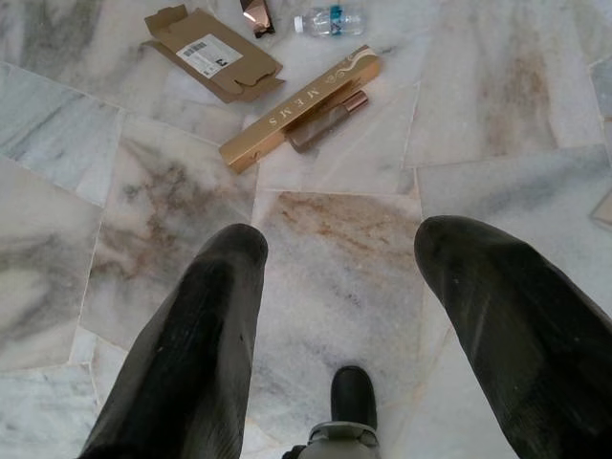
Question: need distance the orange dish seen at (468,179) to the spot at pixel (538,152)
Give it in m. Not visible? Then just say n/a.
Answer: n/a

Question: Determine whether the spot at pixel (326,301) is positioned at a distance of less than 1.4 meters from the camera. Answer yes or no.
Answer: Yes.

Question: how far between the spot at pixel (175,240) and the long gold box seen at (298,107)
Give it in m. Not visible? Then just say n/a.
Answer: 0.363 meters.

